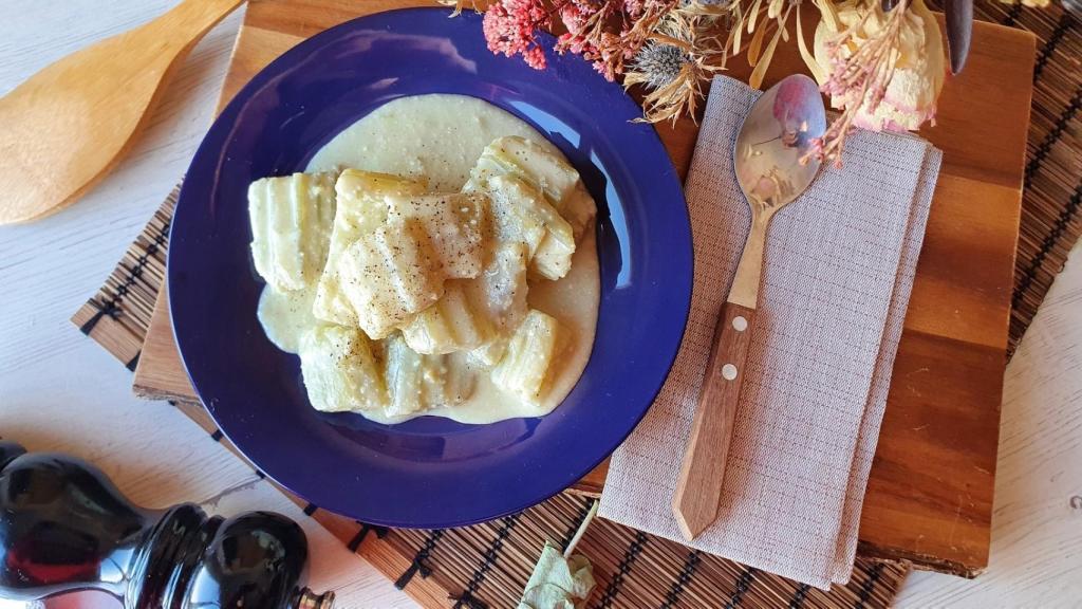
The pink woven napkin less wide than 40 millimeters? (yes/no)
No.
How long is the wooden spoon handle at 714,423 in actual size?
103 millimeters, roughly.
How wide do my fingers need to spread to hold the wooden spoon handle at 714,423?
Approximately 16 millimeters.
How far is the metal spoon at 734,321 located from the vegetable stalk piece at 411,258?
roughly 144 millimeters
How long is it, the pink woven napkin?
I'd put the pink woven napkin at 194 millimeters.
